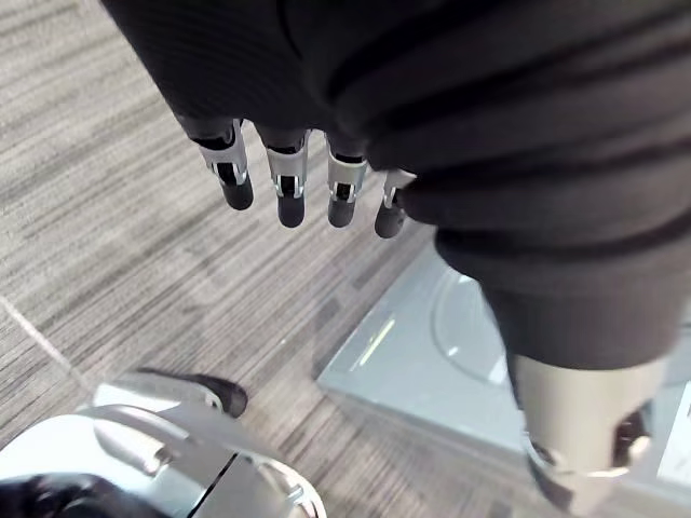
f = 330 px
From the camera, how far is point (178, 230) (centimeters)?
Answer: The depth is 59.0 centimeters.
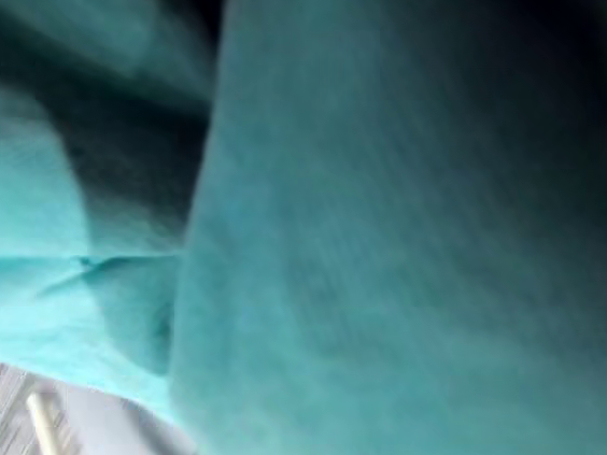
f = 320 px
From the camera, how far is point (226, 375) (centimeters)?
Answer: The depth is 7.1 centimeters.
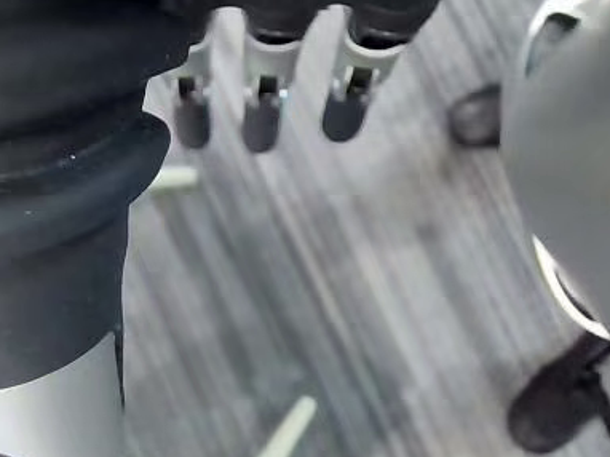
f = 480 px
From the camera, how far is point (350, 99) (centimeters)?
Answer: The depth is 16.9 centimeters.
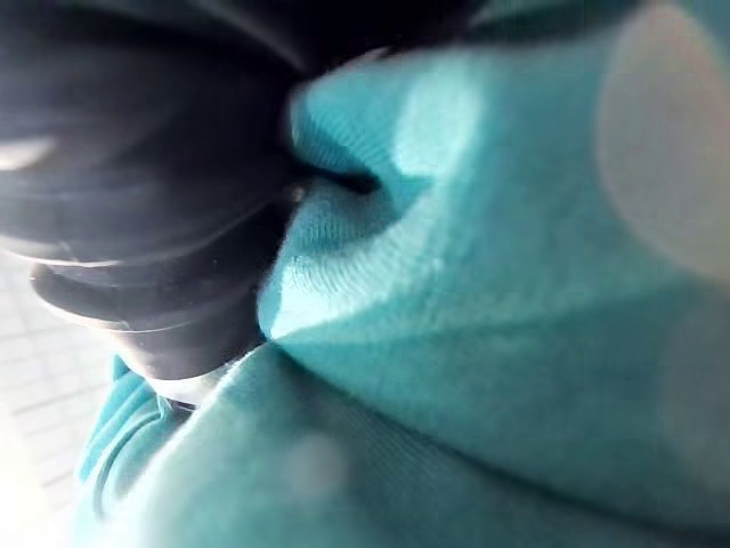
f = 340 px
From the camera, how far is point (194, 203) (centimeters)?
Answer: The depth is 7.4 centimeters.
